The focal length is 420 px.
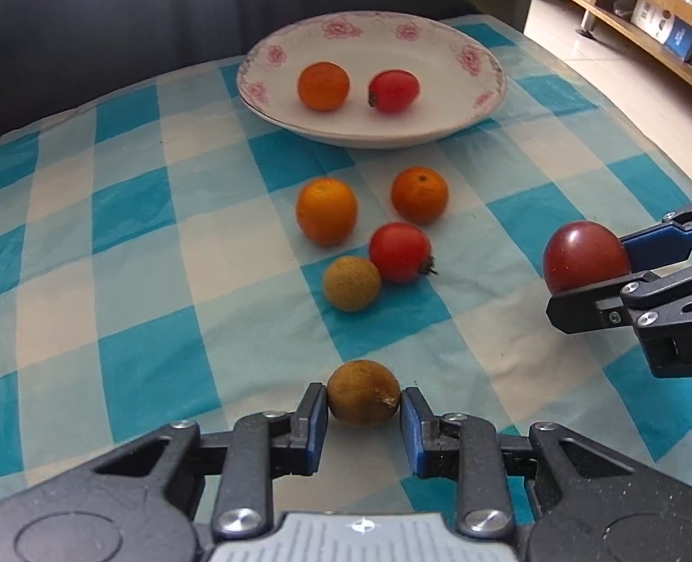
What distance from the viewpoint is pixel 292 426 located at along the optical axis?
0.109m

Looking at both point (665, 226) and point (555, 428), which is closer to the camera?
point (555, 428)

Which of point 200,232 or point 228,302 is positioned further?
point 200,232

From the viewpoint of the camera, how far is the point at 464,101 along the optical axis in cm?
26.4

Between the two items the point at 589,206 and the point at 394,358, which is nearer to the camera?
the point at 394,358

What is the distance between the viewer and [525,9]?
39.5 cm

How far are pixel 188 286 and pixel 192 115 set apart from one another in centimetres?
15.1

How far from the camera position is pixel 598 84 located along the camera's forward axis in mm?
854

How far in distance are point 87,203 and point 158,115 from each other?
0.093 meters

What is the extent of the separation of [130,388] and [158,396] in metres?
0.016

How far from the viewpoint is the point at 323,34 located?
302mm

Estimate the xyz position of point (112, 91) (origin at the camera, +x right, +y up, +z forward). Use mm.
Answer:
(-207, 168, 303)

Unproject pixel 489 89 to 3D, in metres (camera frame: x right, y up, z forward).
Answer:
(0.095, 0.129, 0.249)

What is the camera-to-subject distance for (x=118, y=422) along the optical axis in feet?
0.529

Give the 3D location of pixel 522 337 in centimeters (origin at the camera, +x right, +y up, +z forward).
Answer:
(8.3, -2.6, 18.4)

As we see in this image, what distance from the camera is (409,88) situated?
0.819ft

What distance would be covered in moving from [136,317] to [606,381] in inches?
9.12

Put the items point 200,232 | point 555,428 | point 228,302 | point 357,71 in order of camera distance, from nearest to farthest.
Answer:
point 555,428, point 228,302, point 200,232, point 357,71

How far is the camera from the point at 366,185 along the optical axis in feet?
0.781

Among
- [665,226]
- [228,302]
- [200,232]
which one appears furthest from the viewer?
[200,232]

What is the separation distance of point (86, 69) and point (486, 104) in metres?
0.317

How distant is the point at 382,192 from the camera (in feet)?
0.771

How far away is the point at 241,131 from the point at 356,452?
0.216 meters
